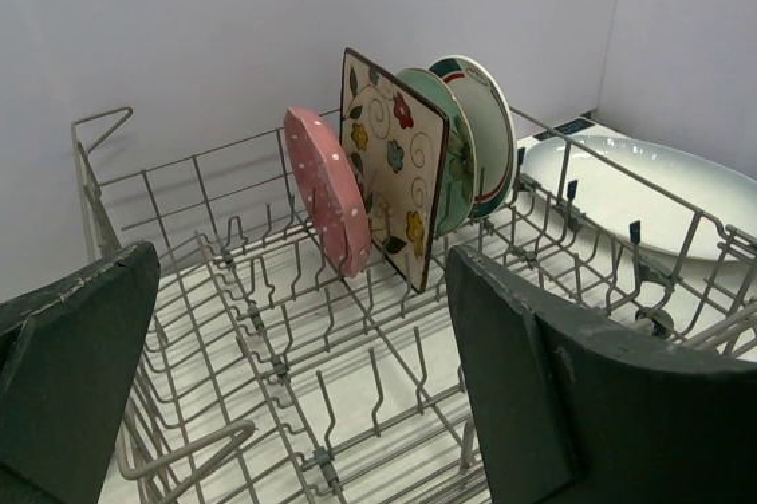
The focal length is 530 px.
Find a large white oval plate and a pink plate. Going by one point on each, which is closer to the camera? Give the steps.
Large white oval plate: pixel (612, 197), depth: about 71.7 cm
Pink plate: pixel (330, 192), depth: about 50.1 cm
Depths: 50.1 < 71.7
Answer: pink plate
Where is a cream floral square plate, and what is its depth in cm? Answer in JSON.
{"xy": [395, 130], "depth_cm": 54.1}
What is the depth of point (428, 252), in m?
0.525
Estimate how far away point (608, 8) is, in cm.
83.0
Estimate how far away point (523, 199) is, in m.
0.745
